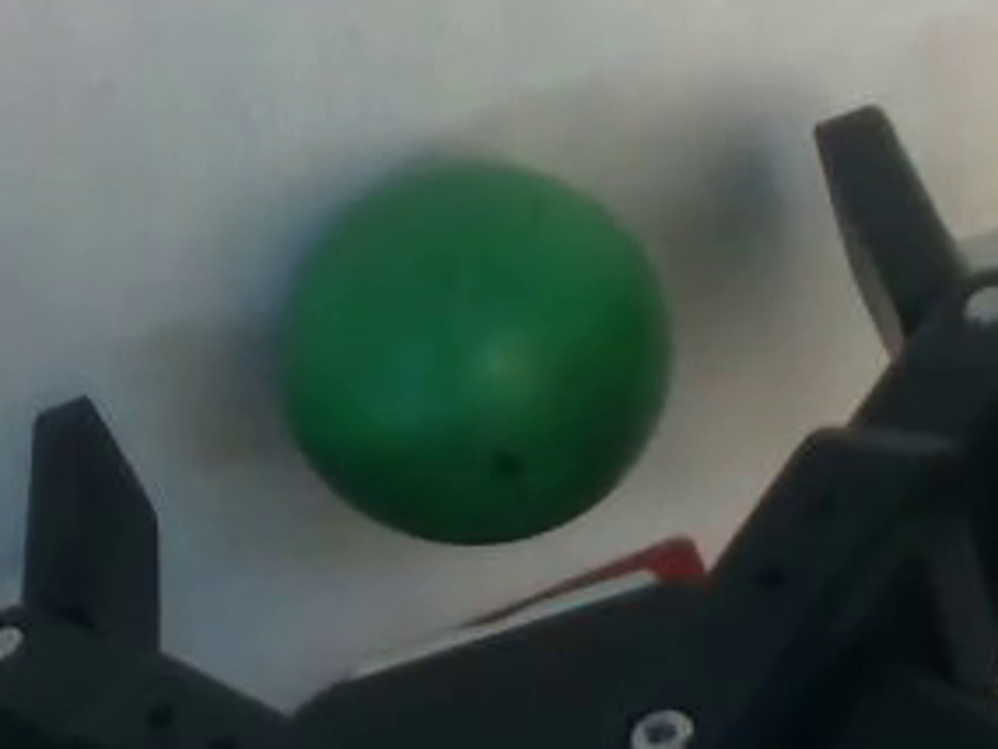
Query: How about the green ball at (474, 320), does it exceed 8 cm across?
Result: No
